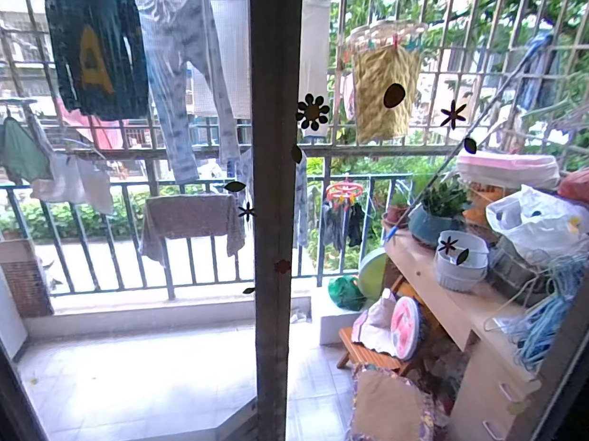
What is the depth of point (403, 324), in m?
1.609
